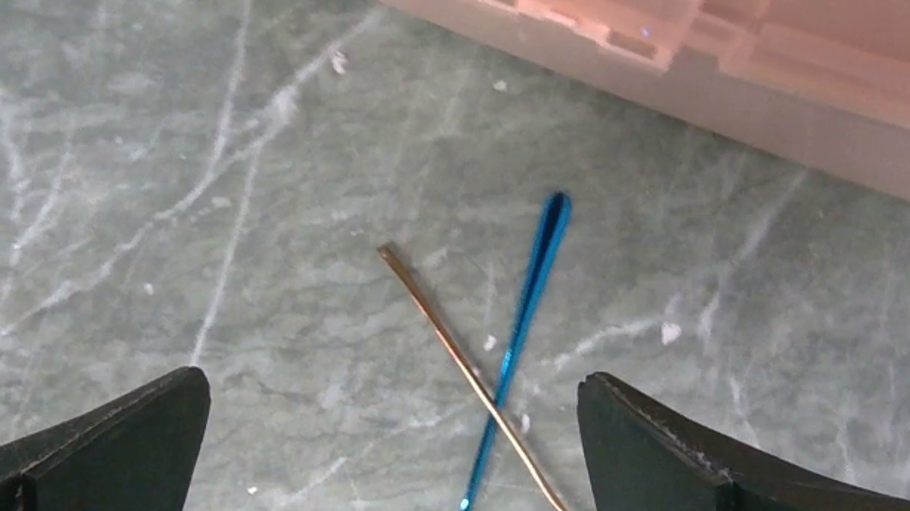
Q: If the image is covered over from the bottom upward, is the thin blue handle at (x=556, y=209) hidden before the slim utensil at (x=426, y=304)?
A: no
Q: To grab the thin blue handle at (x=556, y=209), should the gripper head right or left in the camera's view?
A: right
